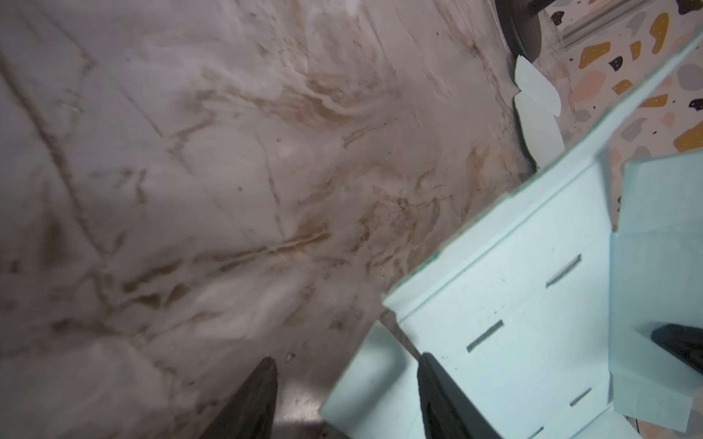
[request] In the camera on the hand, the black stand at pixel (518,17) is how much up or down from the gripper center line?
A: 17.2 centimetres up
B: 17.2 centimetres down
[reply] A
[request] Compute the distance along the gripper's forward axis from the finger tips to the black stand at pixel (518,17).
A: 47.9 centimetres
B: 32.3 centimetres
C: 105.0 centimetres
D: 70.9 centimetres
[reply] B
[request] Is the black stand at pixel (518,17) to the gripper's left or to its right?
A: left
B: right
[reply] B
